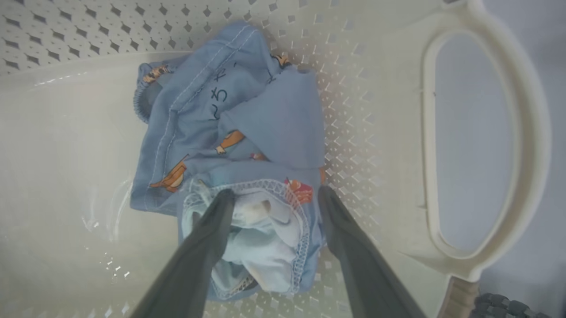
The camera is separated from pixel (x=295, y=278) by 4.5 inches.
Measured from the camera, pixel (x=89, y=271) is 7.3 inches away.
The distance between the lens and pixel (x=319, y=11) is 4.5 inches.
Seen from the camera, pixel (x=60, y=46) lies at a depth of 5.5 inches.
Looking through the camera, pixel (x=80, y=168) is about 7.2 inches away.
